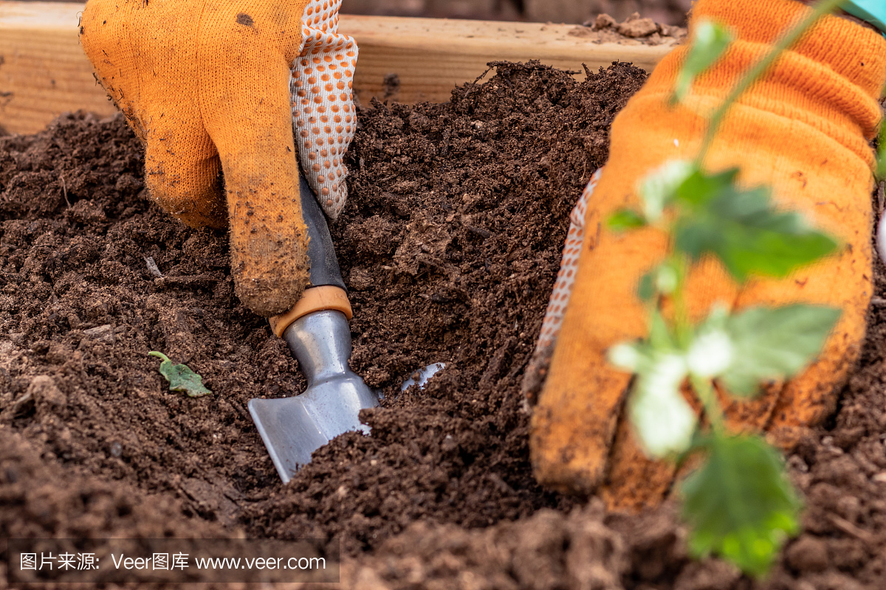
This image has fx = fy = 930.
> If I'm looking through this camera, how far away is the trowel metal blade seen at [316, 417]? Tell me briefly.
Close to 0.400 m.
